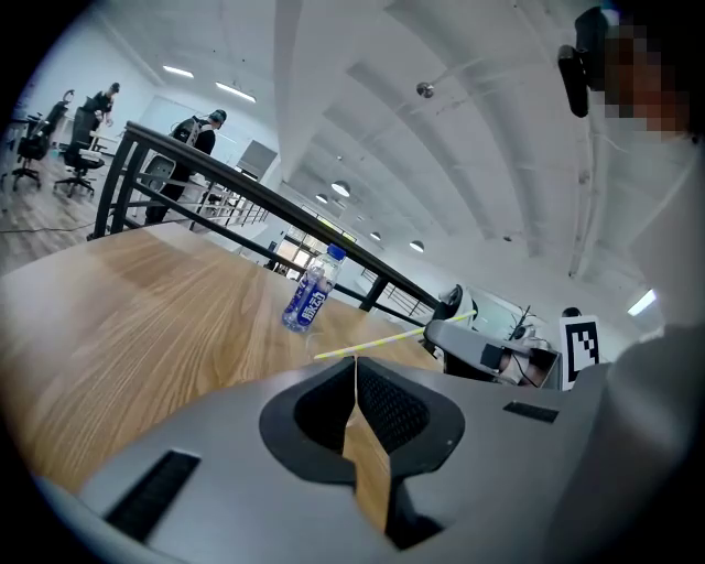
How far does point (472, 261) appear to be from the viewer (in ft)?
15.075

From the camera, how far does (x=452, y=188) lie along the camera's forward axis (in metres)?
3.444

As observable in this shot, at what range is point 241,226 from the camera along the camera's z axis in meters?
3.646

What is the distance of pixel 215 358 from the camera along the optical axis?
18.3 centimetres

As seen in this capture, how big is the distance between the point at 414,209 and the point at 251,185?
5.508 m

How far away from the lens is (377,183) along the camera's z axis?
4.793 m

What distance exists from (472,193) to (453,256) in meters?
2.308

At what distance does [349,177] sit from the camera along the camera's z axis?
5102 mm

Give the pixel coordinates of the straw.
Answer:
[369,345]

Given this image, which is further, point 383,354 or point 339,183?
point 339,183

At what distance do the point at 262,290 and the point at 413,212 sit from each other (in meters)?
5.806

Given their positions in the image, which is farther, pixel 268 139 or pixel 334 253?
pixel 268 139

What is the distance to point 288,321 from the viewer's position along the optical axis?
1.154 feet

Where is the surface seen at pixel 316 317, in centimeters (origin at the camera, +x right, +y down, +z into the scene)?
(-11.6, 11.4, 48.3)

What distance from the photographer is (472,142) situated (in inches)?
81.33

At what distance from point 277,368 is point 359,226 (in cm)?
681.8

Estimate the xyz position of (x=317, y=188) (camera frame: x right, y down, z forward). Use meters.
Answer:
(-1.462, -3.533, 5.915)

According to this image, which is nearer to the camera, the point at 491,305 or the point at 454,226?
the point at 491,305
